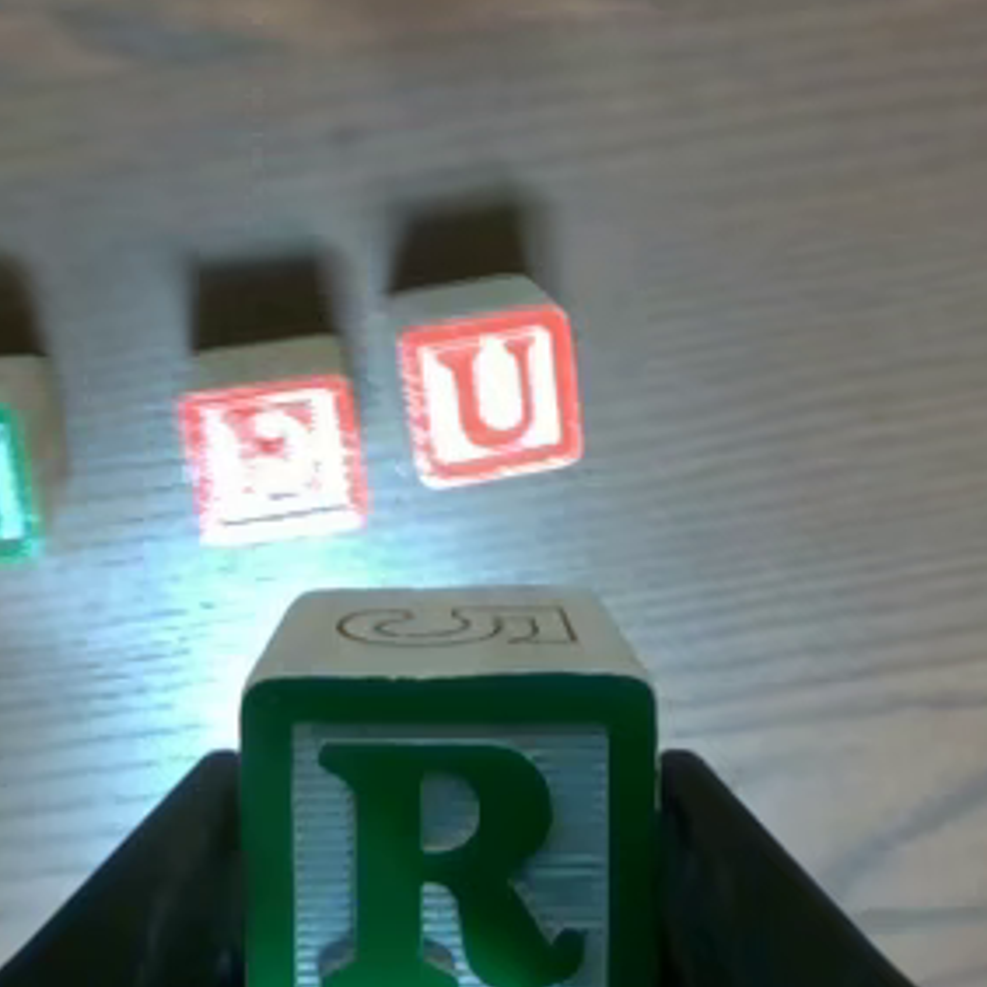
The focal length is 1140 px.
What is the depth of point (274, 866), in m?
0.078
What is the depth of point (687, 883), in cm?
7.3
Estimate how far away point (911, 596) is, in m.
0.268
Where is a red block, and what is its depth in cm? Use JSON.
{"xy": [488, 365], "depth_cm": 20.4}
